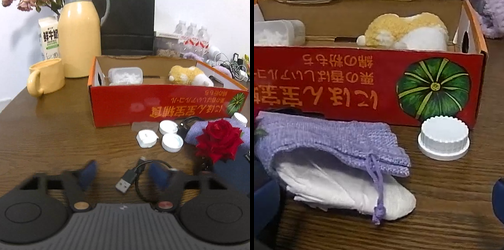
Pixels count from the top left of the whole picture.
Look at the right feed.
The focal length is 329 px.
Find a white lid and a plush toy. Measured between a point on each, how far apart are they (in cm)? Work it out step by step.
White lid: at (444, 138), depth ≈ 24.0 cm
Plush toy: at (408, 32), depth ≈ 37.1 cm
Difference across the image ≈ 10.8 cm
Depth difference = 37.1 - 24.0 = 13.1 cm
Straight-line distance = sqrt(difference across the image^2 + depth difference^2) = sqrt(10.8^2 + 13.1^2) = 17.0 cm
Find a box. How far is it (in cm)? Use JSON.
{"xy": [320, 89], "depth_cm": 27.5}
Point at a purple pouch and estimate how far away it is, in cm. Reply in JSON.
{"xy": [333, 142], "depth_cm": 18.3}
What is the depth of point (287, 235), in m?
0.179
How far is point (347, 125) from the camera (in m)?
0.244
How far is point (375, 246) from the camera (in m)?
0.174
